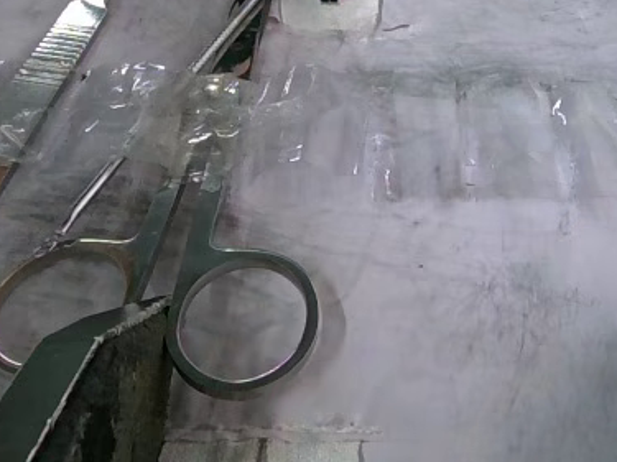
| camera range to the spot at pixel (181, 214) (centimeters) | 11.9 |
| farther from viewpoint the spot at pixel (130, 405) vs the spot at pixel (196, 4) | spot at pixel (196, 4) |
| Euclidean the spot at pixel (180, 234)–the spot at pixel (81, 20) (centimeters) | 7.2 |
